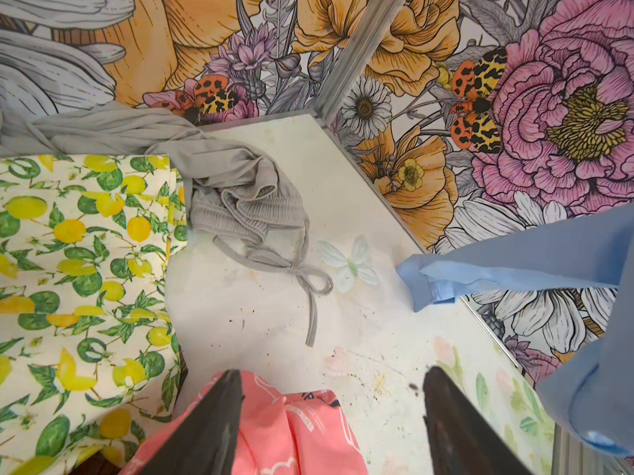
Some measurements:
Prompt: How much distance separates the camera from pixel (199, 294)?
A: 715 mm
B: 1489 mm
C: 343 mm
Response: C

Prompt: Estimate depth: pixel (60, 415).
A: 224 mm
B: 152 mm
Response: A

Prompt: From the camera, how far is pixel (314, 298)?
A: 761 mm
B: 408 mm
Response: B

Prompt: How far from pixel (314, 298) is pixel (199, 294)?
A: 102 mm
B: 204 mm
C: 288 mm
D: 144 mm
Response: D

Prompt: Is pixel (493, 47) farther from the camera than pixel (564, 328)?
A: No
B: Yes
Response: A

